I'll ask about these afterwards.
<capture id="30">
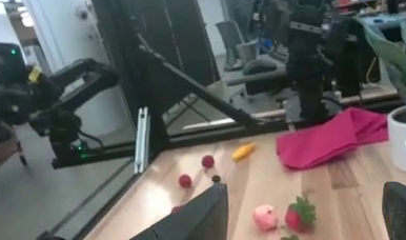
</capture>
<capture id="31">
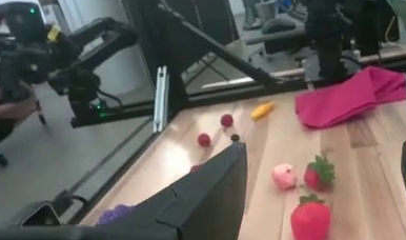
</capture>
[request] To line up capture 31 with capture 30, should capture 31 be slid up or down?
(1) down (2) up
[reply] (1)
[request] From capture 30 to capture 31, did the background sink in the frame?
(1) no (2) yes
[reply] (1)
